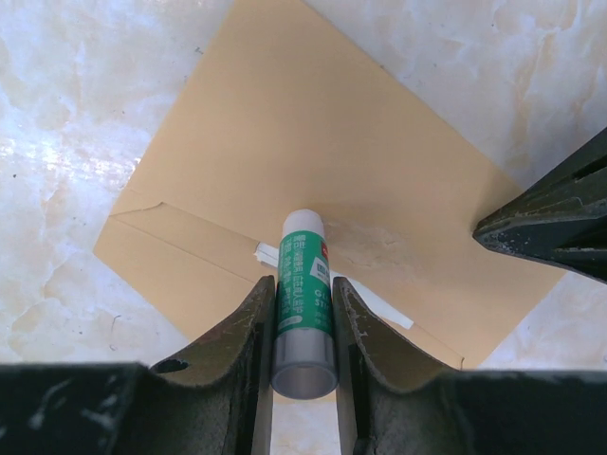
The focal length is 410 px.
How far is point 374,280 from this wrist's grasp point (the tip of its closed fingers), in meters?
0.066

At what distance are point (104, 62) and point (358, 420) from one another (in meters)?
0.144

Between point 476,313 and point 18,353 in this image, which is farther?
point 476,313

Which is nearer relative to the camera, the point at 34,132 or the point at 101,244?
the point at 34,132

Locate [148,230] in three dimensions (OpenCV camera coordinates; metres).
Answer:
(-0.066, 0.001, 0.177)

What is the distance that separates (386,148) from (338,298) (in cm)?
8.2

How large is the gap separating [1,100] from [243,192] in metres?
0.092

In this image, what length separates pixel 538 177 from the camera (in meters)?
0.198

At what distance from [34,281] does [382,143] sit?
0.161m

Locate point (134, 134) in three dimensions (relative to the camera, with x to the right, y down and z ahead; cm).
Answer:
(-6.5, -3.6, 16.0)

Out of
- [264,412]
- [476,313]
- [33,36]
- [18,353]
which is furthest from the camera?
[476,313]

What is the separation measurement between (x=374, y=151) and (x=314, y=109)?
0.032 m

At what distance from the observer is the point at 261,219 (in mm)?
183

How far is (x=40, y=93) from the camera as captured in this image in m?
0.149

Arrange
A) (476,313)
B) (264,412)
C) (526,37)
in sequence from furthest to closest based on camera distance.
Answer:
(476,313), (526,37), (264,412)

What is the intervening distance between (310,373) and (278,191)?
8.6 cm

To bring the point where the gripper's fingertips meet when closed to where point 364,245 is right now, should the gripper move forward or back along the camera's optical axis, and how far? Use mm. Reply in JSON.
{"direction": "forward", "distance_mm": 48}

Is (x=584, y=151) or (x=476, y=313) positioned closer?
(x=584, y=151)

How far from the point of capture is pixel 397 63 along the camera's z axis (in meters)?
0.164

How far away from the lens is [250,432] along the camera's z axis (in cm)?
8.0

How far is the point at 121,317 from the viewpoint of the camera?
19.2 centimetres

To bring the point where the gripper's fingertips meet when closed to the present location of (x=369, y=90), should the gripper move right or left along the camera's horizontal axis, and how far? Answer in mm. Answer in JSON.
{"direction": "right", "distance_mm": 26}

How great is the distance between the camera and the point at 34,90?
0.148 m

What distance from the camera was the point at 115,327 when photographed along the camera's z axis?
0.194 m

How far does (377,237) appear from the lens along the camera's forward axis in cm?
19.6

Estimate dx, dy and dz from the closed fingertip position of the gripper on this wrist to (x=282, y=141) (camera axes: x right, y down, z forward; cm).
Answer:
(-1.0, -5.7, 2.1)

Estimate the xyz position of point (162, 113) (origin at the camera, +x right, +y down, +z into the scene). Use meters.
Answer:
(-0.054, -0.044, 0.158)
